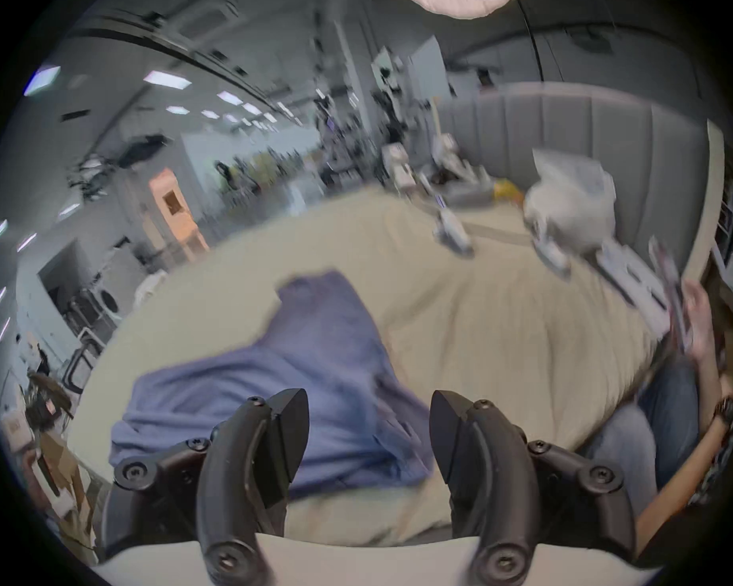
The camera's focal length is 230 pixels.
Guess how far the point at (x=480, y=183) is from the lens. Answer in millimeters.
541 mm
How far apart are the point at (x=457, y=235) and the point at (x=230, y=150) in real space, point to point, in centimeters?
730 cm
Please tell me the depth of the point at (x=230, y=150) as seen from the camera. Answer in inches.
193 in
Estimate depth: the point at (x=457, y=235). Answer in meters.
0.44 m
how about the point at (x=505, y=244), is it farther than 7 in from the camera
yes
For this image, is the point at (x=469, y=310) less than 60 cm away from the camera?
yes
